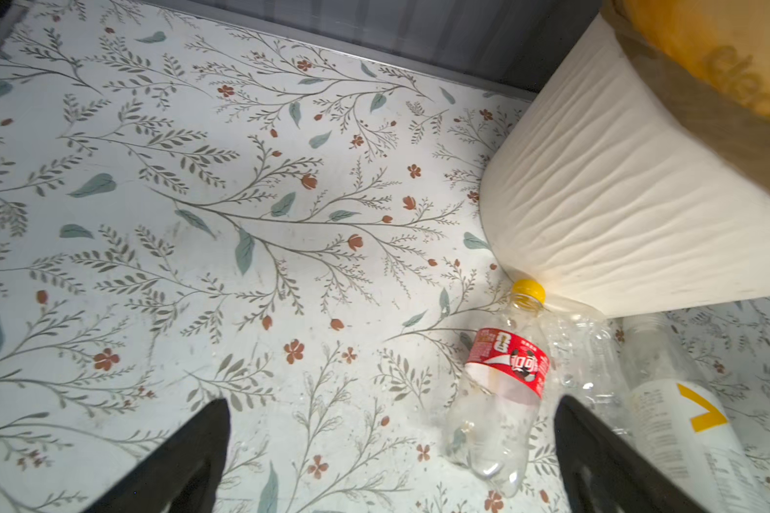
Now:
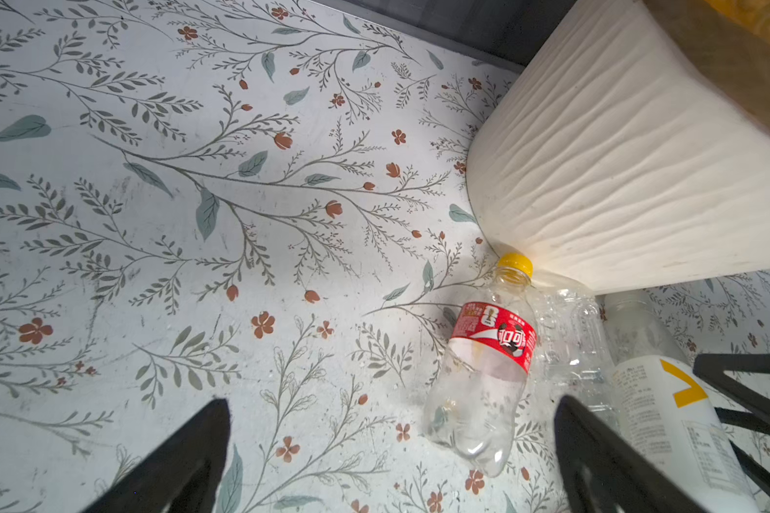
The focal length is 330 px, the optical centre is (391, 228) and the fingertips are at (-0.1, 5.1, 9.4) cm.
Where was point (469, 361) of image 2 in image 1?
[485, 384]
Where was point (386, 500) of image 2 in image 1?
out of view
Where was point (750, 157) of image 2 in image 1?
[734, 198]
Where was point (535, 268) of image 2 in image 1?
[548, 293]
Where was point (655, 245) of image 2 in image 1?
[659, 274]
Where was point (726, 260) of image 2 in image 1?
[731, 288]
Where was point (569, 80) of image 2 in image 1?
[569, 122]
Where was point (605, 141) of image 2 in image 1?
[603, 179]
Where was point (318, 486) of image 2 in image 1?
[345, 502]
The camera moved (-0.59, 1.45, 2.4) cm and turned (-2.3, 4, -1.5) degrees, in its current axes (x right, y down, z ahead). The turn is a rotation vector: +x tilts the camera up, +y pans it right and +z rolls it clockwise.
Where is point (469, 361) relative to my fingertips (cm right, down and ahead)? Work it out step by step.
Same point in image 1: (485, 384)
Lens distortion: small
Corrected for the turn = (485, 384) rotated by (2.3, -4, 1.5) degrees = (455, 368)
Parallax in x = 455 − 469 = -14 px
Pixels from centre = 455 − 391 = 64 px
Depth = (focal length × move right − pixels from centre × move ahead) / parallax = (330 × (-0.59) − 64 × 2.4) / (-14) = (-194.7 − 153.6) / (-14) = -348.3 / (-14) = 24.9 cm
Right of the camera ≈ 5.9 cm
Down from the camera ≈ 9.4 cm
Offset = (right, down, depth) − fingertips = (5.9, 9.4, 24.9) − (-0.1, 5.1, 9.4) = (6.0, 4.3, 15.5) cm
Between the fingers? no
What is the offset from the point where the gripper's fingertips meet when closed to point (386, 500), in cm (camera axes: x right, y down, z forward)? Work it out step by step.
Same point in image 1: out of view, so can't triangulate
Depth by eye ≈ 23.0 cm
Right of the camera ≈ -0.4 cm
Down from the camera ≈ 17.8 cm
Offset = (right, down, depth) − fingertips = (-0.4, 17.8, 23.0) − (-0.1, 5.1, 9.4) = (-0.3, 12.7, 13.6) cm
Between the fingers? no
